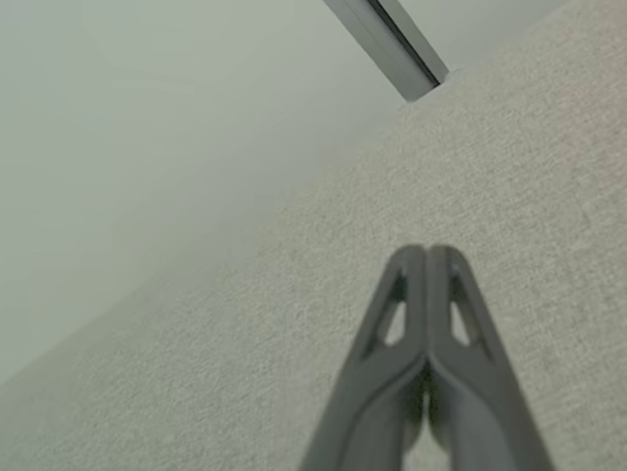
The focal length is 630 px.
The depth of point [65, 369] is 54.0 centimeters.
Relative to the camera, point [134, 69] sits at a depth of 76.6 centimeters.
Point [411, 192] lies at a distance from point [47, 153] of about 65.5 centimeters.
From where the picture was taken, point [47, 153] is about 85.8 centimeters away.
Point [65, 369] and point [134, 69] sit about 37.4 centimeters from each other.
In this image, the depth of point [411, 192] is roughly 33.1 centimeters.
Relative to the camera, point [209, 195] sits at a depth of 86.8 centimeters.
